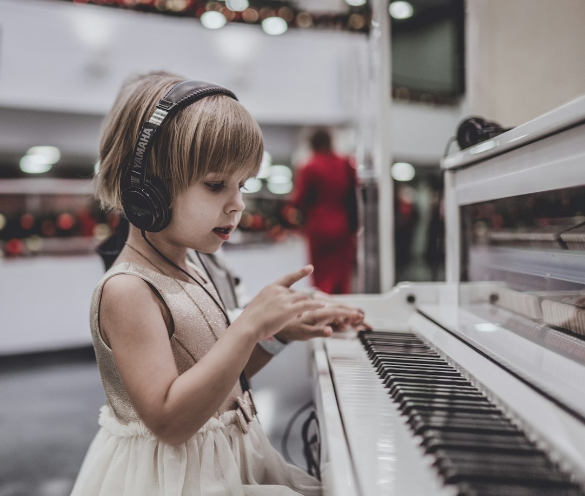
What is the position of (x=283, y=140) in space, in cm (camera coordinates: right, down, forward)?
(-16, -187, 1080)

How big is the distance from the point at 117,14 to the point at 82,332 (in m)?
4.12

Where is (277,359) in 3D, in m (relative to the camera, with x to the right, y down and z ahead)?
(-0.16, 1.18, 6.42)

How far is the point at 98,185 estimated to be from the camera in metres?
1.28

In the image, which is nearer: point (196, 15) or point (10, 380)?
point (10, 380)

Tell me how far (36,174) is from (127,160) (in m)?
10.9

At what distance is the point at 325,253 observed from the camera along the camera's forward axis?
5.34m

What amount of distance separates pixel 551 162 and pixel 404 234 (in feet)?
28.5

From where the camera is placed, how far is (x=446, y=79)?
12.5 m

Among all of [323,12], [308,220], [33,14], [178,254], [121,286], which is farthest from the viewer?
[323,12]

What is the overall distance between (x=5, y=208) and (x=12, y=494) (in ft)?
14.4

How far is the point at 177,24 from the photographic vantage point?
840cm

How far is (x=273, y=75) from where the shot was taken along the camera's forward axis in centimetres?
926

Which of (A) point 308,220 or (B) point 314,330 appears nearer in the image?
(B) point 314,330

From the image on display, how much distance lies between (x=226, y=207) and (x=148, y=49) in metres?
7.67

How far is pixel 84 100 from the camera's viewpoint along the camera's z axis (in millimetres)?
7904

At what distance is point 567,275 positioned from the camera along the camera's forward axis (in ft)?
4.32

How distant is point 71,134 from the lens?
30.2ft

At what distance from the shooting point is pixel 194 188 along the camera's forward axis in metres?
1.16

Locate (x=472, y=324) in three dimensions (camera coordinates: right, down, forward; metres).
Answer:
(0.46, 0.20, 1.58)

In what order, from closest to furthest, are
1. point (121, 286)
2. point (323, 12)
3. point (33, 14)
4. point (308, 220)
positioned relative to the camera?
point (121, 286), point (308, 220), point (33, 14), point (323, 12)

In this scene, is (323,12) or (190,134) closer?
(190,134)

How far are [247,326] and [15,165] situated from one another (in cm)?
1138
